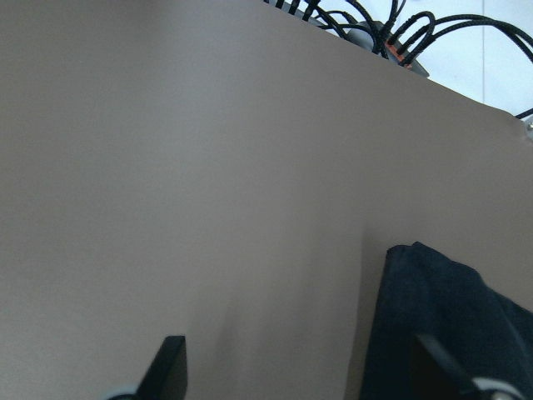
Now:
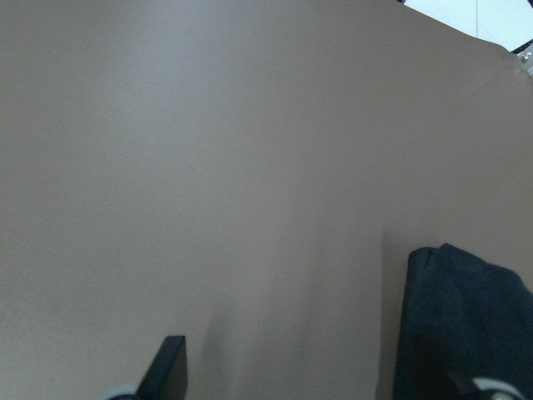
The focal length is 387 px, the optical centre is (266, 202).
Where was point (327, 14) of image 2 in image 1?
[343, 89]
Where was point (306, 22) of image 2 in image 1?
[323, 99]
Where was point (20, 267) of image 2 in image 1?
[60, 376]
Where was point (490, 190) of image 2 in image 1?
[497, 266]
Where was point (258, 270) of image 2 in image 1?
[280, 365]
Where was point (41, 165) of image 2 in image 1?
[76, 269]
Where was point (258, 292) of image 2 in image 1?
[280, 388]
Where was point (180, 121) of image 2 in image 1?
[205, 213]
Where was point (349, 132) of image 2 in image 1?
[364, 215]
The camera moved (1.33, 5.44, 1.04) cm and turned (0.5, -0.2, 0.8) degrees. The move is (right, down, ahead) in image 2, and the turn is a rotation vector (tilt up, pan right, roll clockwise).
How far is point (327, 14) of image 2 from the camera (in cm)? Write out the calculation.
Match in image 1: (343, 89)
Lens distortion: small
Corrected for the turn = (343, 89) rotated by (-0.5, 0.2, -0.8) degrees = (343, 92)
Disparity in y = 92 − 14 = 78 px
Pixels from centre = 92 − 202 = -110 px
Depth = (focal length × move down − pixels from centre × move ahead) ÷ disparity = (387 × 5.44 − (-110) × 1.04) ÷ 78 = (2105.28 − (-114.4)) ÷ 78 = 2219.68 ÷ 78 = 28.5 cm
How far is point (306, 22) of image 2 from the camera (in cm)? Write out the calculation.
Match in image 1: (323, 99)
Lens distortion: small
Corrected for the turn = (323, 99) rotated by (-0.5, 0.2, -0.8) degrees = (323, 102)
Disparity in y = 102 − 22 = 80 px
Pixels from centre = 102 − 202 = -100 px
Depth = (focal length × move down − pixels from centre × move ahead) ÷ disparity = (387 × 5.44 − (-100) × 1.04) ÷ 80 = (2105.28 − (-104)) ÷ 80 = 2209.28 ÷ 80 = 27.6 cm
